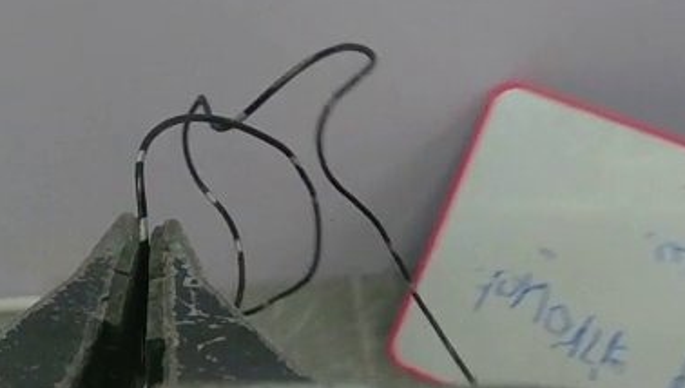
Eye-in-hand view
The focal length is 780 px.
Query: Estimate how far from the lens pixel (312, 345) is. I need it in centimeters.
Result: 81.8 centimeters
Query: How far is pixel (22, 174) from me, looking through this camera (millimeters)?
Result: 635 millimeters
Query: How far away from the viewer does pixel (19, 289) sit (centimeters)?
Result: 72.9 centimeters
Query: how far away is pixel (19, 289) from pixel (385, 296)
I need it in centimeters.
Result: 39.3 centimeters
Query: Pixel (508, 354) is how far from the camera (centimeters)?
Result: 79.7 centimeters
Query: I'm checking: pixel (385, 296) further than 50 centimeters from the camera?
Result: Yep
